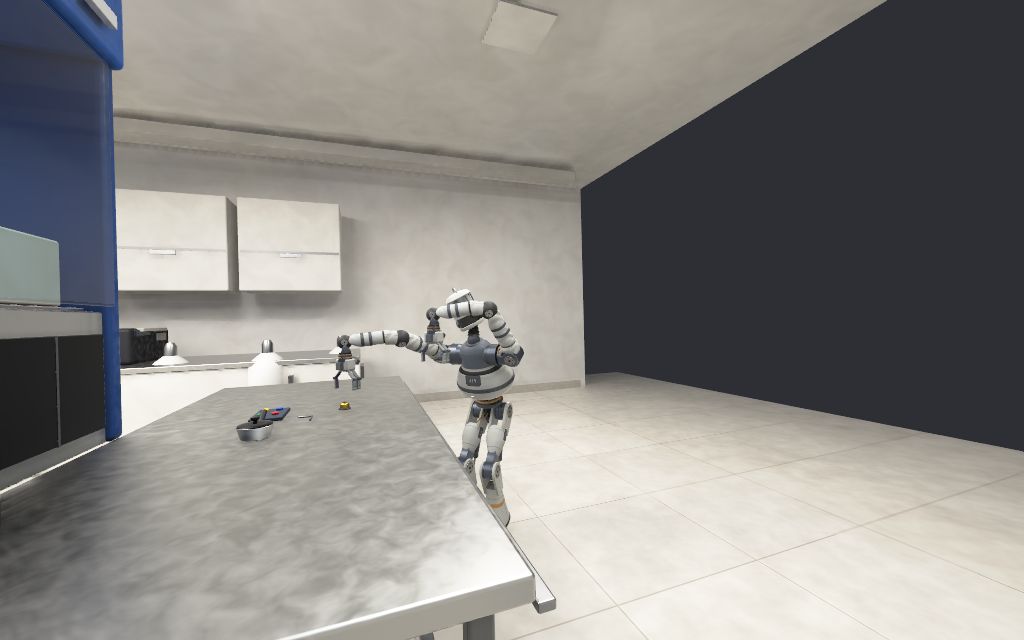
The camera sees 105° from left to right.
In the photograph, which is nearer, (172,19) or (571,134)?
(172,19)

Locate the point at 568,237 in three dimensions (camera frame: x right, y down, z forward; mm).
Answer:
(960, -1401, 6770)

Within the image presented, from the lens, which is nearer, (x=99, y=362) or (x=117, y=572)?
(x=117, y=572)

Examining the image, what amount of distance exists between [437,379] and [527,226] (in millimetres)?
2830

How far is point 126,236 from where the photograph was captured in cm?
427.7

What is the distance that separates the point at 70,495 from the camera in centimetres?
100.6

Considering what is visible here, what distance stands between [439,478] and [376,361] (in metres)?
4.943

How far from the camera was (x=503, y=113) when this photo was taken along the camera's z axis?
4.274m

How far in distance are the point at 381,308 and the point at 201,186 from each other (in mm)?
2608

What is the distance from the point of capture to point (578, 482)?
2886 millimetres

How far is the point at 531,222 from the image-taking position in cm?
653.2

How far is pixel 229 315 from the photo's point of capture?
199.33 inches

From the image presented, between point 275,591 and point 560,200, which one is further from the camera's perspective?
point 560,200

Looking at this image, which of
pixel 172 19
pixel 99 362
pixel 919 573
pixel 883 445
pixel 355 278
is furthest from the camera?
pixel 355 278

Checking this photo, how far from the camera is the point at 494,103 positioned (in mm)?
4071

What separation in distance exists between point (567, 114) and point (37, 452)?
4564 millimetres

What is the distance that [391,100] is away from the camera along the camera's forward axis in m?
3.968

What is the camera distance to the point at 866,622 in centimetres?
152.7

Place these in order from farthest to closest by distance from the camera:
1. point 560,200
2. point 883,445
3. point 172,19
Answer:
point 560,200 > point 883,445 > point 172,19

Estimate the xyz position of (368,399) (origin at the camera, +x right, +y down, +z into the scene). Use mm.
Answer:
(-777, 431, 2159)

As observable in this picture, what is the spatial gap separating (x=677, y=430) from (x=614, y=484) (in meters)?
1.614

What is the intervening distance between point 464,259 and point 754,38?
4.190m

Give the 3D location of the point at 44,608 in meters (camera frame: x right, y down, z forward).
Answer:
(-0.703, 0.434, 0.599)
